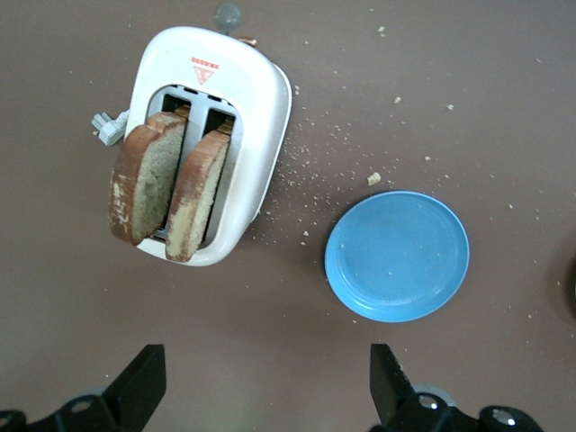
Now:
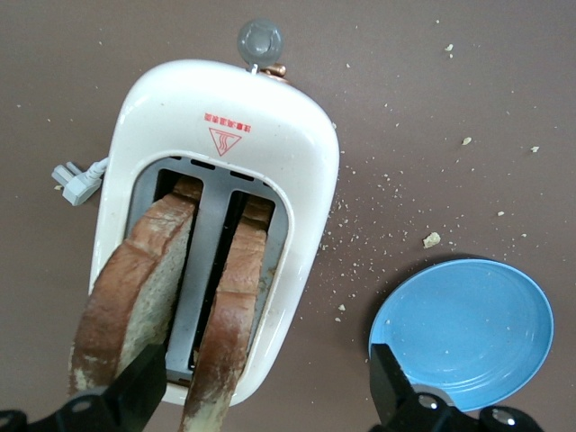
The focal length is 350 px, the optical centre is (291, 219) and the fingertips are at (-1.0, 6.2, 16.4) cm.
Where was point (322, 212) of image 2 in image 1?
[267, 125]
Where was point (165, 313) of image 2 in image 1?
[165, 188]
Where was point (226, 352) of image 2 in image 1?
[193, 176]
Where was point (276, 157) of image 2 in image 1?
[234, 85]
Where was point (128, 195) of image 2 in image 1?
[145, 110]
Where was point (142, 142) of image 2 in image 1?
[154, 76]
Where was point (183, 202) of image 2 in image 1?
[178, 116]
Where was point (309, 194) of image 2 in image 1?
[255, 109]
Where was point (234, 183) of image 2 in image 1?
[209, 103]
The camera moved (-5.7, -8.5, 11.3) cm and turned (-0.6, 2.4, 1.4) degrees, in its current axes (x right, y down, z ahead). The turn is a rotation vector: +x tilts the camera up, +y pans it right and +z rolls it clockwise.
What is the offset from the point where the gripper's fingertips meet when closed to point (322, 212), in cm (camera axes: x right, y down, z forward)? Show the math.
In image 1: (267, 125)
Lens distortion: small
With the camera's turn undone = (267, 125) rotated by (0.6, -2.4, -1.4) degrees = (250, 121)
Shift in y = 121 - 212 = -91 px
Pixels from centre = 121 - 219 = -98 px
Depth = (focal length * move down - pixels from centre * move ahead) / shift = (350 * (-8.5) - (-98) * 11.3) / (-91) = (-2975 - (-1107.4)) / (-91) = -1867.6 / (-91) = 20.5 cm
Right of the camera = (x - centre x) * depth / focal length = (322 - 291) * 20.5 / 350 = 1.8 cm
Down from the camera = (y - centre y) * depth / focal length = (212 - 219) * 20.5 / 350 = -0.4 cm
Offset = (right, down, depth) - fingertips = (1.8, -0.4, 20.5) - (-1.0, 6.2, 16.4) = (2.8, -6.6, 4.1) cm
Is that point where the fingertips would close? no
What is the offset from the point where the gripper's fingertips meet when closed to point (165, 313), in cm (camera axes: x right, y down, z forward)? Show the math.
In image 1: (165, 188)
Lens distortion: small
With the camera's turn undone = (165, 188) rotated by (0.6, -2.4, -1.4) degrees = (147, 187)
Shift in y = 187 - 313 = -126 px
Pixels from centre = 187 - 219 = -32 px
Depth = (focal length * move down - pixels from centre * move ahead) / shift = (350 * (-8.5) - (-32) * 11.3) / (-126) = (-2975 - (-361.6)) / (-126) = -2613.4 / (-126) = 20.7 cm
Right of the camera = (x - centre x) * depth / focal length = (165 - 291) * 20.7 / 350 = -7.5 cm
Down from the camera = (y - centre y) * depth / focal length = (313 - 219) * 20.7 / 350 = 5.6 cm
Offset = (right, down, depth) - fingertips = (-7.5, 5.6, 20.7) - (-1.0, 6.2, 16.4) = (-6.5, -0.6, 4.3) cm
Is that point where the fingertips would close? no
